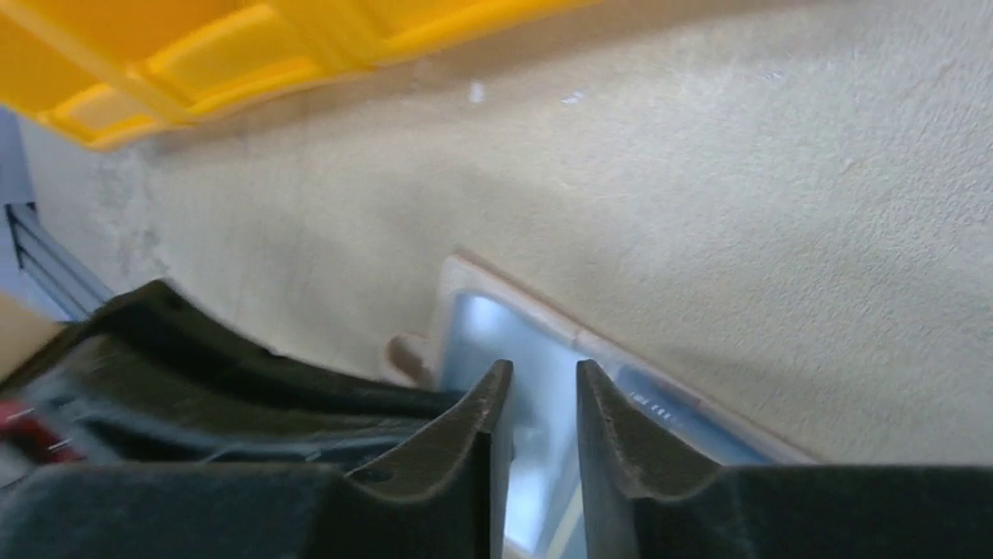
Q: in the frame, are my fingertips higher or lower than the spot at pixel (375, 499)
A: higher
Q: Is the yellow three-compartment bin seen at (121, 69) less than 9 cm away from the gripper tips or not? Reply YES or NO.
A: NO
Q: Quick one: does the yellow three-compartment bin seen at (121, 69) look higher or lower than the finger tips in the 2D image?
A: higher
